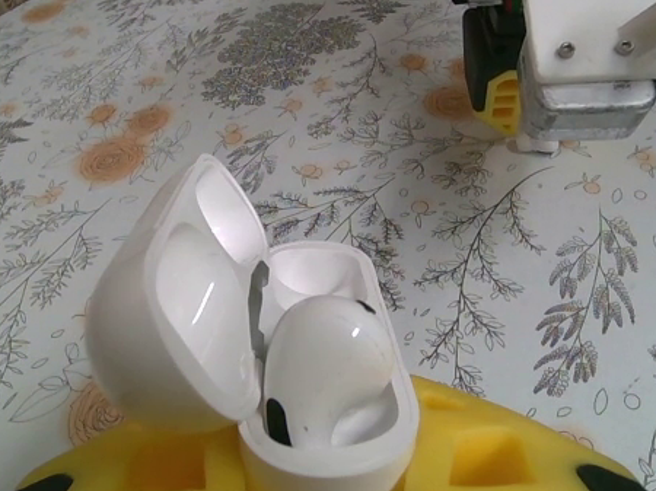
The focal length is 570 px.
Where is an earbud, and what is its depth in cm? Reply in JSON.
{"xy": [331, 354], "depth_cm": 6.3}
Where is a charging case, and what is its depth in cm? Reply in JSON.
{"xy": [169, 340], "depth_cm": 5.4}
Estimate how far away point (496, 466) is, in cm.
6.9
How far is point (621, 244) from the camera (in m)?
0.265
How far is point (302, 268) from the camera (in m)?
0.104
